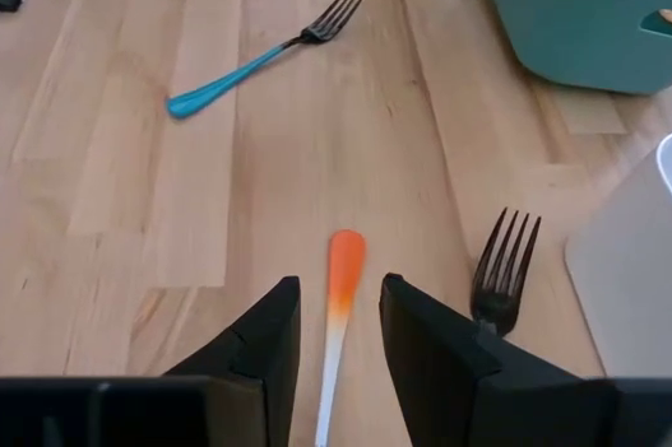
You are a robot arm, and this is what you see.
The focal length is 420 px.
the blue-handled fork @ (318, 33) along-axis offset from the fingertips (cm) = 25.2
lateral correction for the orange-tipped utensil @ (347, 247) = right
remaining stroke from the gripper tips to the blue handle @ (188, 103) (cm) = 19.5
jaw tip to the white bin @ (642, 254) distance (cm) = 15.5
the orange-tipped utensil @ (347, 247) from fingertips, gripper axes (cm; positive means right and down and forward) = 1.3, 4.1, 11.8
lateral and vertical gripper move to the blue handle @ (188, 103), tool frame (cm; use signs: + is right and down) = -9.1, -3.1
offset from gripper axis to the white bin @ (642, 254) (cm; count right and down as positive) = 13.8, 2.2
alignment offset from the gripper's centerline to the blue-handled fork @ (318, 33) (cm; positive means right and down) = -0.1, -7.8
